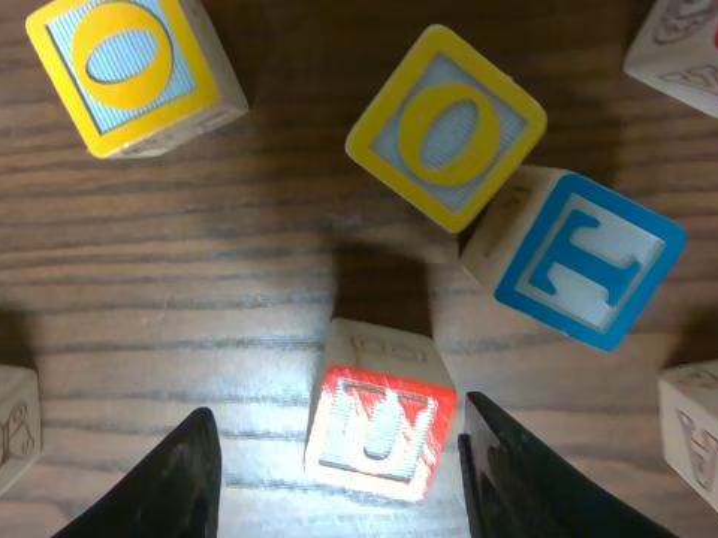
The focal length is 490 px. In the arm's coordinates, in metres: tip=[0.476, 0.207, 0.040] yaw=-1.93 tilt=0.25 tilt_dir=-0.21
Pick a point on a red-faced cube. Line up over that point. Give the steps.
Red-faced cube: pixel (383, 416)
Going straight down, the gripper lands at: (328, 410)
Gap right in the image ~ 0.012 m
Gap up in the image ~ -0.001 m
Image right, in the arm's axes = (cos(yaw), sin(yaw)) = (cos(-1.93), sin(-1.93)) = (-0.352, -0.936)
Image up, in the arm's axes = (-sin(yaw), cos(yaw)) = (0.936, -0.352)
Move = gap right * image right + gap up * image up = 0.012 * (-0.352, -0.936) + (-0.001) * (0.936, -0.352) = (-0.005, -0.011) m
Target = tip + move = (0.476, 0.207) + (-0.005, -0.011) = (0.471, 0.196) m
Distance to move = sqrt((-0.005)**2 + (-0.011)**2) = 0.012 m
Lined up to begin with (within 0.02 m)? 0.012 < 0.02, so yes
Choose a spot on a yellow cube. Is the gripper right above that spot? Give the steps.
Yellow cube: pixel (446, 133)
Going straight down, the gripper lands at: (328, 410)
Gap right in the image ~ 0.023 m
Gap up in the image ~ 0.060 m
Image right, in the arm's axes = (cos(yaw), sin(yaw)) = (cos(-1.93), sin(-1.93)) = (-0.352, -0.936)
Image up, in the arm's axes = (-sin(yaw), cos(yaw)) = (0.936, -0.352)
Move = gap right * image right + gap up * image up = 0.023 * (-0.352, -0.936) + 0.060 * (0.936, -0.352) = (0.048, -0.043) m
Target = tip + move = (0.476, 0.207) + (0.048, -0.043) = (0.524, 0.164) m
Distance to move = sqrt(0.048**2 + (-0.043)**2) = 0.064 m
Lined up (within 0.02 m)? 0.064 >= 0.02, so no
